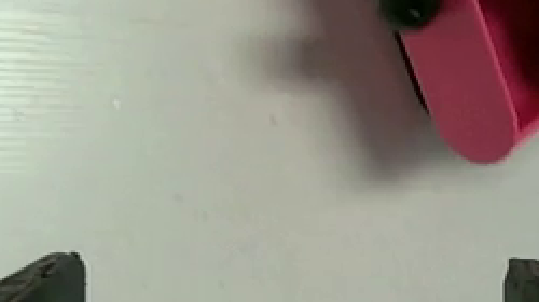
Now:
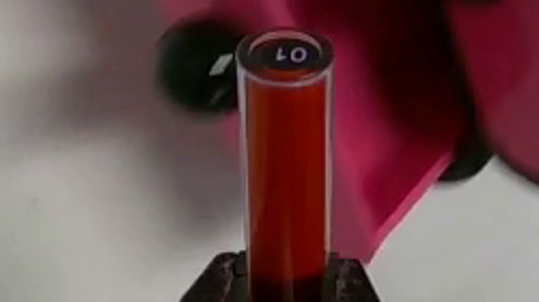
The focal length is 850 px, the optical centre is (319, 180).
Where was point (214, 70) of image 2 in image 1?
out of view
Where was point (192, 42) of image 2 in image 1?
out of view
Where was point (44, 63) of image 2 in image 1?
[285, 29]
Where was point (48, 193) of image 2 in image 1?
[280, 117]
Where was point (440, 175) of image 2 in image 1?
out of view
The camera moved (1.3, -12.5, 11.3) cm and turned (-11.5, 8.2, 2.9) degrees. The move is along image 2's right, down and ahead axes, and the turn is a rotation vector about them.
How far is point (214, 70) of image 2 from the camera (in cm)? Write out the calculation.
Same point in image 1: out of view, so can't triangulate
Depth ≈ 24.1 cm
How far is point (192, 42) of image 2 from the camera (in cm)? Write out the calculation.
Same point in image 1: out of view, so can't triangulate
Depth ≈ 23.9 cm
